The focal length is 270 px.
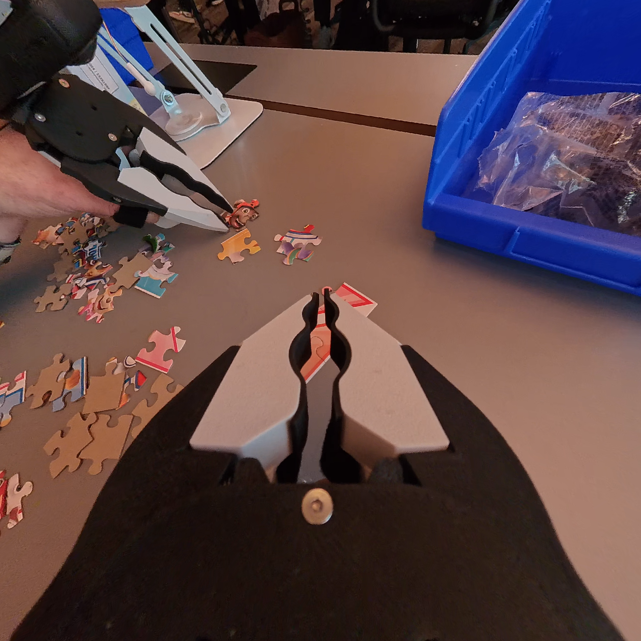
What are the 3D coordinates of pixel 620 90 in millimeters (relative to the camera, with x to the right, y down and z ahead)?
(307, -235, 275)

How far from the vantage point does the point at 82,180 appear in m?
0.213

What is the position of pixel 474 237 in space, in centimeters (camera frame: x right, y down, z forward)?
(11.4, -6.1, 19.9)

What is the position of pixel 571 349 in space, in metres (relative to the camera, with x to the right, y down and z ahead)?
(0.170, 0.020, 0.182)

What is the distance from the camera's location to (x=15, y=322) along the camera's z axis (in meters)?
0.307

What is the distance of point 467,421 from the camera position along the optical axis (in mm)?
70

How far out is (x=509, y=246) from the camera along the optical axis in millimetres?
185

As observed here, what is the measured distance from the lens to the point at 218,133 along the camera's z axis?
40.3 cm

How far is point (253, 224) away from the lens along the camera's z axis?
304mm

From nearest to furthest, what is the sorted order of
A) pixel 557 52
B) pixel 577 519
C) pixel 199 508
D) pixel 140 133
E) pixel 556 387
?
pixel 199 508, pixel 577 519, pixel 556 387, pixel 140 133, pixel 557 52

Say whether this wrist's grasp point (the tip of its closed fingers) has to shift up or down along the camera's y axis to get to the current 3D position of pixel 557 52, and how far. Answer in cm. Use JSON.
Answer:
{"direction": "up", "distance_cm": 26.7}

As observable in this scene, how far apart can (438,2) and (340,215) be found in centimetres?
128.5

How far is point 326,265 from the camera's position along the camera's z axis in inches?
10.10

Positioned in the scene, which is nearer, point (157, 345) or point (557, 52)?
point (157, 345)

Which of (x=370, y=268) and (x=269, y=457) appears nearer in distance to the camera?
(x=269, y=457)

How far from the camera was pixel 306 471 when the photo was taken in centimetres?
18.2

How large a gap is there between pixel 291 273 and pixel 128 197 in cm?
15.1

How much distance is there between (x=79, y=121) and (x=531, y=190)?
0.345 metres

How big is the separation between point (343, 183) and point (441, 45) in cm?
237.8

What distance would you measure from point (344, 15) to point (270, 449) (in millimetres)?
2545

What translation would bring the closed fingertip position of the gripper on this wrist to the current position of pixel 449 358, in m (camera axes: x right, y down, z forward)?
(0.093, 0.043, 0.043)

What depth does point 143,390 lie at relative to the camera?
23.4 centimetres

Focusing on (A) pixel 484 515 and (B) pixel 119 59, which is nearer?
(A) pixel 484 515

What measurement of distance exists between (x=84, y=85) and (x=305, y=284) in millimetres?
239

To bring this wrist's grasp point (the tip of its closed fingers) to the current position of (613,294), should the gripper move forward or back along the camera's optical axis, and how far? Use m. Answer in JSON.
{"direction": "forward", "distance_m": 0.040}

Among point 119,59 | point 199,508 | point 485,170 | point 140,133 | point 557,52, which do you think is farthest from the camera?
point 119,59

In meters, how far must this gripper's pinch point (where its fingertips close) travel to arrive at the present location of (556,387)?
0.164
